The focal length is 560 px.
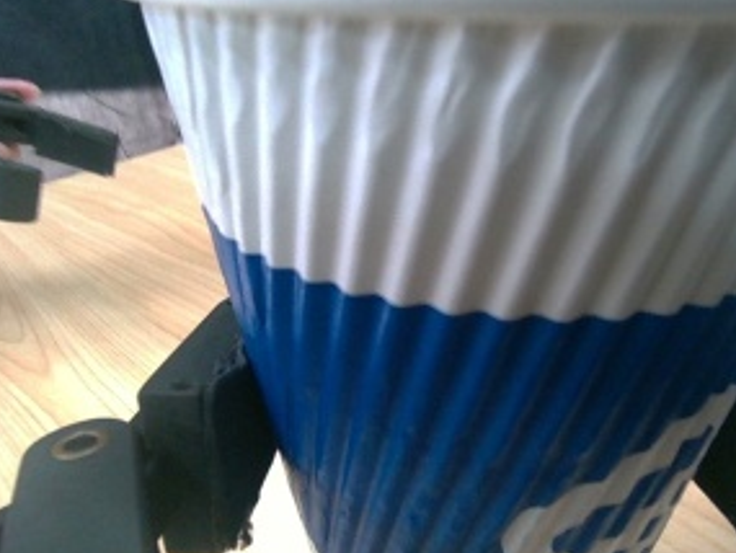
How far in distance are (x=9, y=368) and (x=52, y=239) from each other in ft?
0.526

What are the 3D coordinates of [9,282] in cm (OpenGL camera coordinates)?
(-22.2, -0.4, -37.0)

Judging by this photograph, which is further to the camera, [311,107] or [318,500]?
[318,500]

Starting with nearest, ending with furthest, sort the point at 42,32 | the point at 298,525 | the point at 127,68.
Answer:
the point at 298,525 → the point at 42,32 → the point at 127,68

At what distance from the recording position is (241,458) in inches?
2.90

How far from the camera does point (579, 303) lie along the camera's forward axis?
0.148 feet

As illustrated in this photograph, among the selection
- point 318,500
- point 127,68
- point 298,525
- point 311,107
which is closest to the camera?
point 311,107

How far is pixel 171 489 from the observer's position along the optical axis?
69 mm

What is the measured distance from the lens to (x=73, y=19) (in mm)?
1177

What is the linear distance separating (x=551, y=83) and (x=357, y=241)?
1.9 cm

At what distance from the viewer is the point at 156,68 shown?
1.303m

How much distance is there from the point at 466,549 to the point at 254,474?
0.031 metres

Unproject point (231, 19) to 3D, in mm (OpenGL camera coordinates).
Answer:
(-10, 19, -43)

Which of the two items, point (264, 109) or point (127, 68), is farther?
point (127, 68)

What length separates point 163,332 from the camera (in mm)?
304

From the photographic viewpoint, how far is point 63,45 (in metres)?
1.180

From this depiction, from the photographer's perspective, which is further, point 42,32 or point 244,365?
point 42,32

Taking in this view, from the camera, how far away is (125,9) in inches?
48.19

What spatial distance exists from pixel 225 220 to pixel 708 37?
0.043m

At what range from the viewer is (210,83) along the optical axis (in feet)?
0.157

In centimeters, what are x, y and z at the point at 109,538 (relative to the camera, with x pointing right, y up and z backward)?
(-2.3, -2.3, -5.2)

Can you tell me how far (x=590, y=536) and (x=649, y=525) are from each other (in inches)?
0.44
